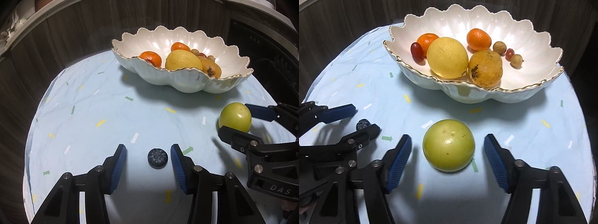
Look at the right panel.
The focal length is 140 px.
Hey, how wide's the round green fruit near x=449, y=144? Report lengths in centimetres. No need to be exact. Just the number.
5

